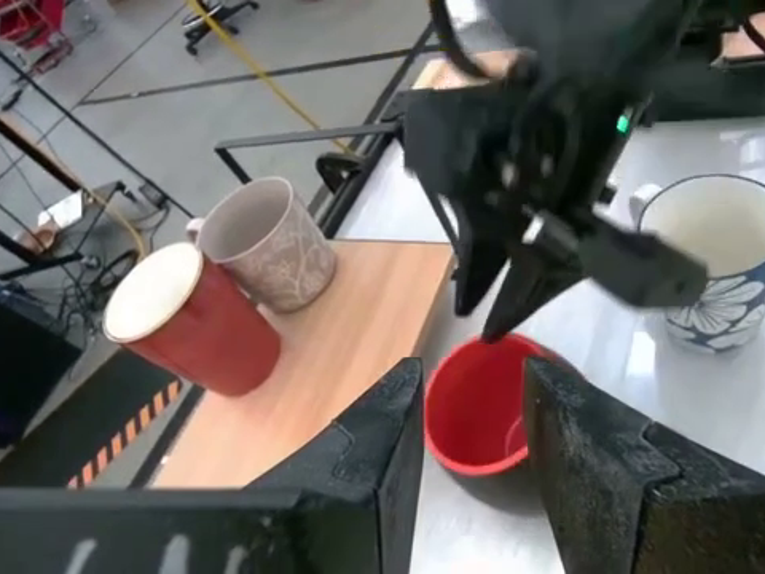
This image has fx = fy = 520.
Report the point-to-point distance between the reddish mug near column 182, row 318 and the handle near column 193, row 225. No need to be exact. Answer: 15 cm
What depth would a depth sensor at the camera report for the handle near column 193, row 225? No need to be exact. Answer: 49 cm
how long is the thing, the reddish mug near column 182, row 318
No need to be exact. Answer: 14 cm
Teleop here, how wide is the reddish mug near column 182, row 318 so I can set the jaws? No need to be exact. Answer: 9 cm
camera to the reddish mug near column 182, row 318 distance pls
No need to be exact. Answer: 38 cm
